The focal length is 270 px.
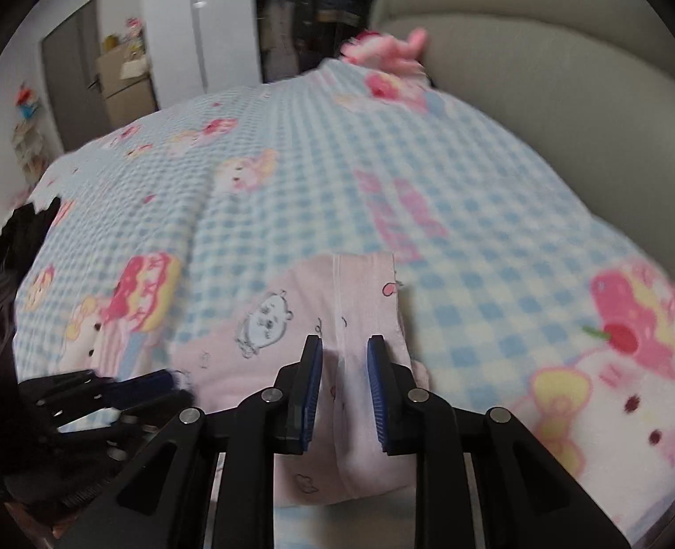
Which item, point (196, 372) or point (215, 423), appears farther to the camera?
point (196, 372)

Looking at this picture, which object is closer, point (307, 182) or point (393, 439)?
point (393, 439)

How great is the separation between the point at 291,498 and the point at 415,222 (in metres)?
0.234

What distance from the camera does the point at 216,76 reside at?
1317 mm

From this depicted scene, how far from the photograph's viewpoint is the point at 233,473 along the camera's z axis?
4.6 centimetres

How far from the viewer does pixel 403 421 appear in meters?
0.068

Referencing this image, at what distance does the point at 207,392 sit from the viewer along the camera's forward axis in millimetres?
151

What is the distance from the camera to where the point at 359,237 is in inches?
9.86

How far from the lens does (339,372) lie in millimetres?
124

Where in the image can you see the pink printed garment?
[299, 339]

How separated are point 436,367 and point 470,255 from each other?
10.2cm

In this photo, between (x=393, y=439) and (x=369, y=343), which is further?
(x=369, y=343)

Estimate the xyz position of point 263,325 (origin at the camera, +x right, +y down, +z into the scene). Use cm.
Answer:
(-4.8, 3.3, 16.8)

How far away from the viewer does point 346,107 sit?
426 mm

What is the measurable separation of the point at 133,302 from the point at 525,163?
52.1 centimetres

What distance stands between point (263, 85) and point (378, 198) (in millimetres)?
992

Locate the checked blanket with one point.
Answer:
(476,251)

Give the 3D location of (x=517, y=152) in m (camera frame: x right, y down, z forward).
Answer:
(0.251, -0.170, 0.291)

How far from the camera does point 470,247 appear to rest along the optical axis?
19.9 cm
